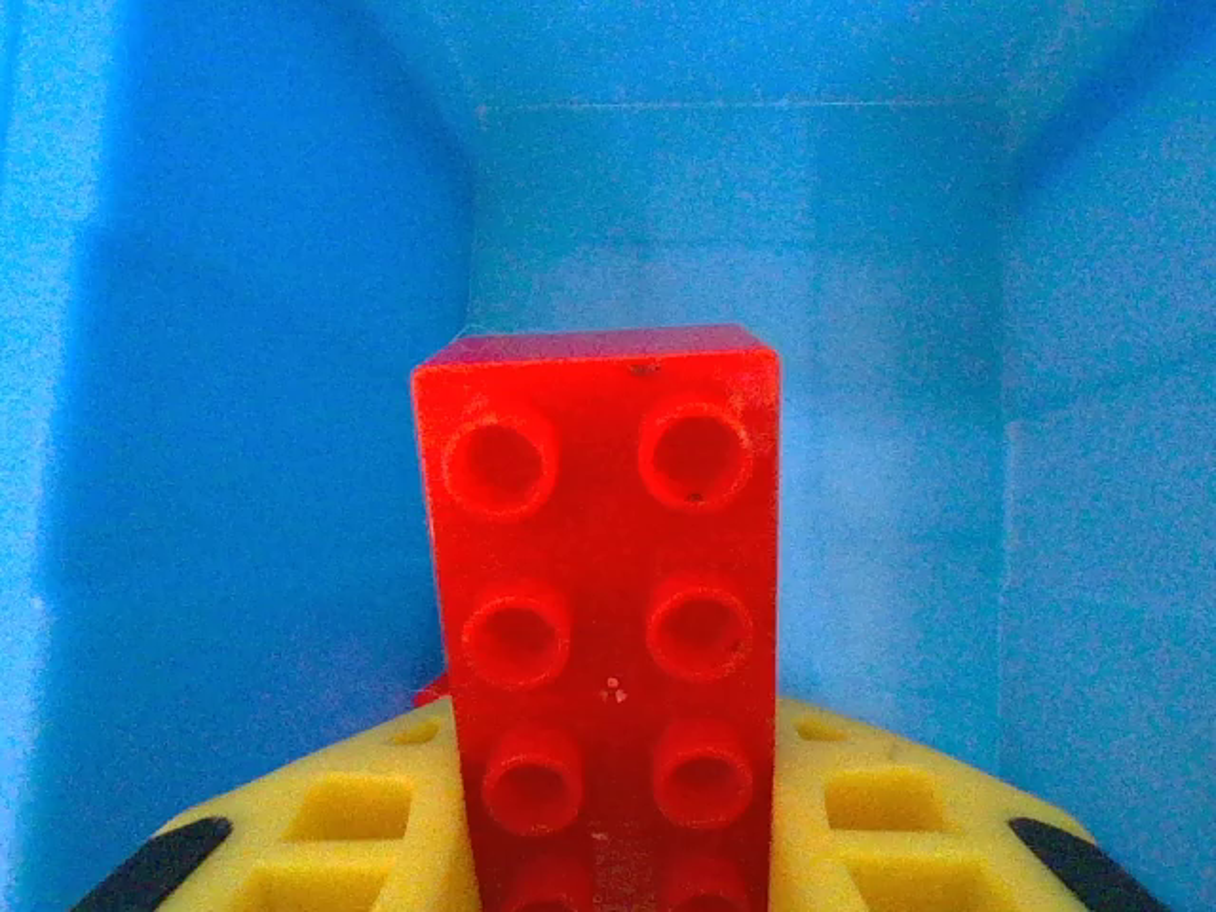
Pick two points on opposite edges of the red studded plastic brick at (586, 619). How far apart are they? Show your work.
True span ≈ 2.8 cm
Opposite edges: (443, 619), (774, 619)
Apparent span = 774 - 443 = 331 px
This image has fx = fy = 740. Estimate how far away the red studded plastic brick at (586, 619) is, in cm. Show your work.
Distance = focal length × true span / apparent span = 740 × 2.8 / 331 = 6.3 cm
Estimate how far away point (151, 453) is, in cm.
8.4
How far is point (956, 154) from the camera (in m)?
0.169
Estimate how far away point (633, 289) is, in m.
0.176
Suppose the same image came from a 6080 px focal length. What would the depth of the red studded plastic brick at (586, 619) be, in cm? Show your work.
Distance = focal length × true span / apparent span = 6080 × 2.8 / 331 = 51.4 cm
